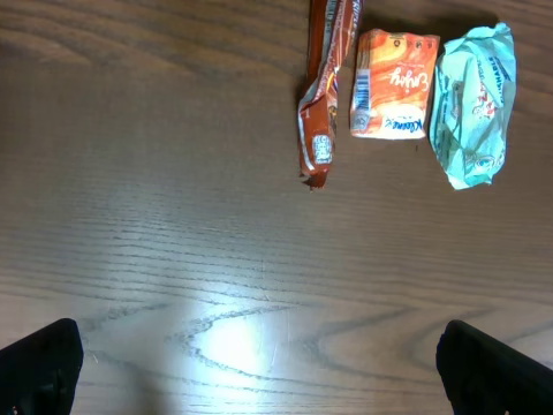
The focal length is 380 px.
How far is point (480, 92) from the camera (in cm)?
26.1
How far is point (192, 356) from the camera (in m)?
0.324
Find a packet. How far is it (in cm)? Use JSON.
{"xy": [395, 61], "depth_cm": 25.7}
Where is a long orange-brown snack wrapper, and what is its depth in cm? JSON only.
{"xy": [341, 29], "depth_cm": 24.2}
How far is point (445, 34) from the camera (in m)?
0.290
